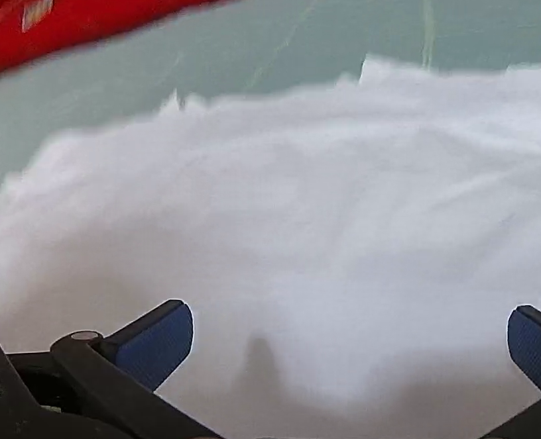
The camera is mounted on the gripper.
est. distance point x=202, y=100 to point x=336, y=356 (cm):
31.8
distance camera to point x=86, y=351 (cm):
8.9
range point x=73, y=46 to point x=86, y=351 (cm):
94.8
